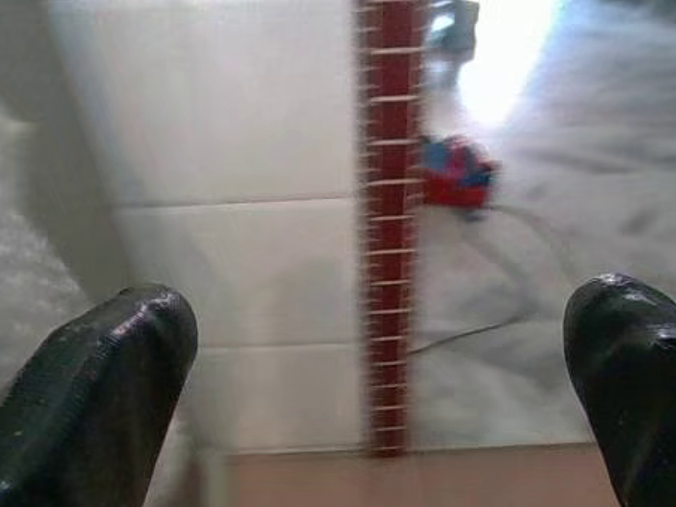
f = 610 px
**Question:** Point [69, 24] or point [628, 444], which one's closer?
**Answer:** point [628, 444]

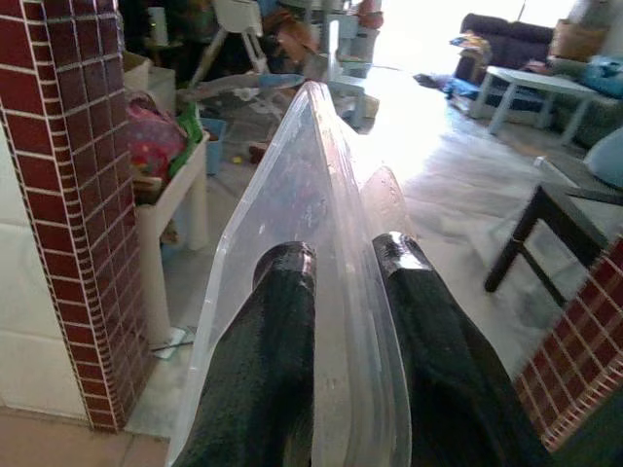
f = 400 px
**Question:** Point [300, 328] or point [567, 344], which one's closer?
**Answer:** point [300, 328]

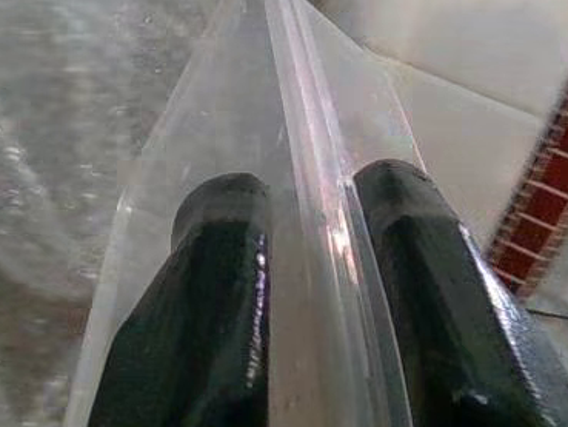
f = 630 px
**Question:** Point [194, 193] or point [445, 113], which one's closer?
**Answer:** point [194, 193]

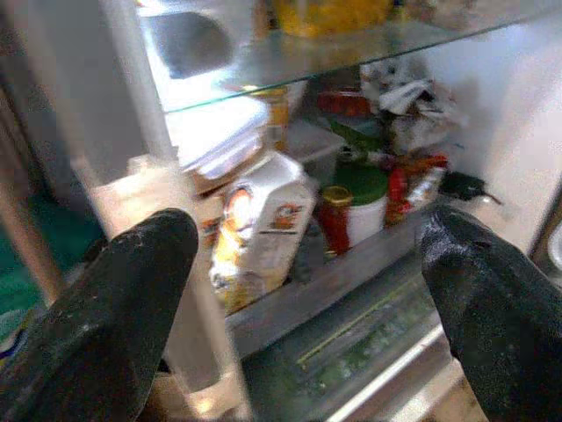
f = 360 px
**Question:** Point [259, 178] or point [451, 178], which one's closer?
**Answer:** point [259, 178]

